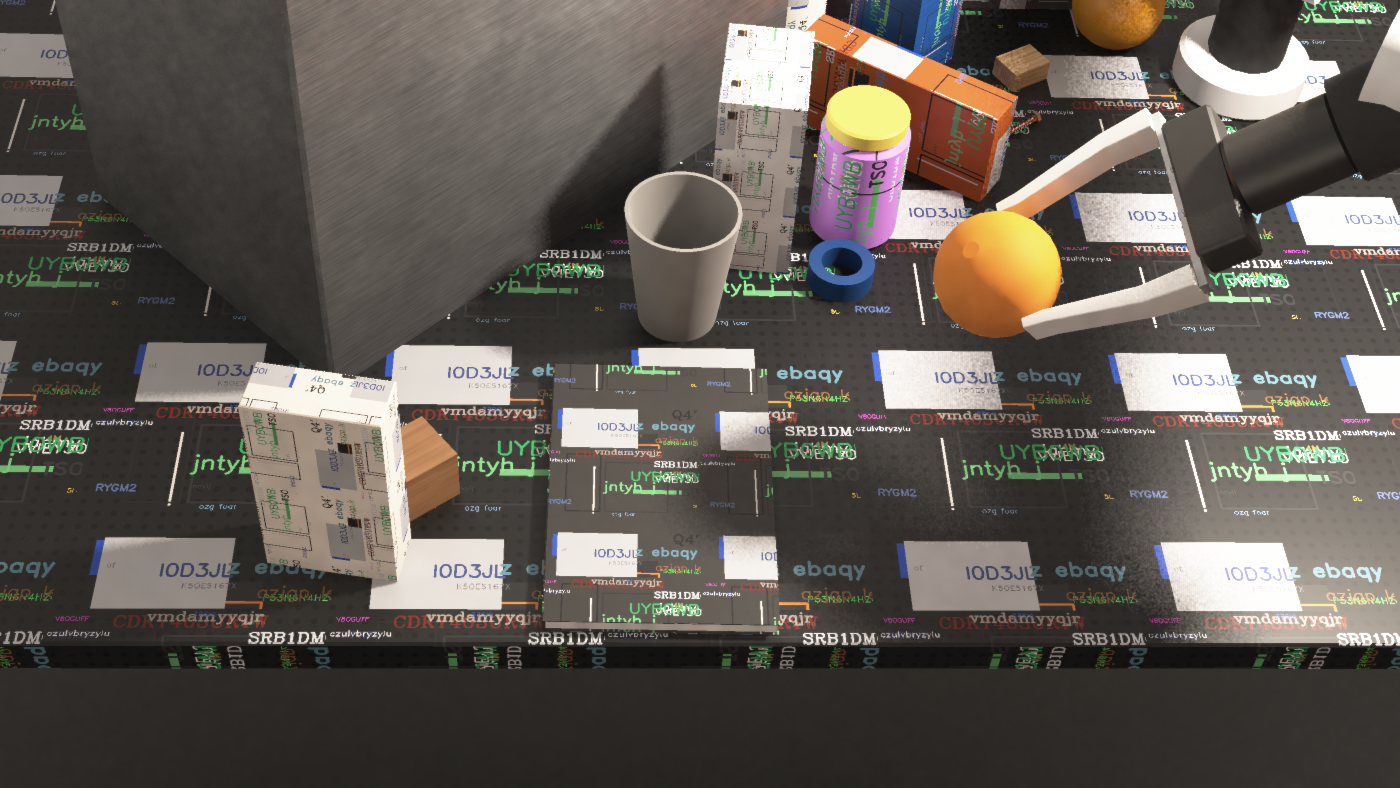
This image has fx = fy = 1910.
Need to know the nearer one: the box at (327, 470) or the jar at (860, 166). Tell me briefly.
The box is closer to the camera.
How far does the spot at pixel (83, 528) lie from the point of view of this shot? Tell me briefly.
Looks like 1.31 m.
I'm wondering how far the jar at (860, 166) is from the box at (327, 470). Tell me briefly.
Around 0.49 m, point to point.
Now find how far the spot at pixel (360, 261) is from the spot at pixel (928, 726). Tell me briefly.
Roughly 1.03 m in a straight line.
